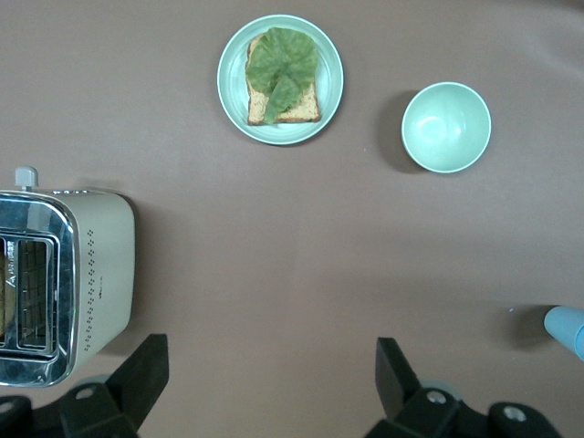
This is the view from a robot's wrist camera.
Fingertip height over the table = 443 mm
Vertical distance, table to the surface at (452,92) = 36 mm
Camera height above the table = 600 mm
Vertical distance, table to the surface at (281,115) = 25 mm
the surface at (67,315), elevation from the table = 178 mm
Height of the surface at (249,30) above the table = 20 mm
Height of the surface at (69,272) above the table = 181 mm
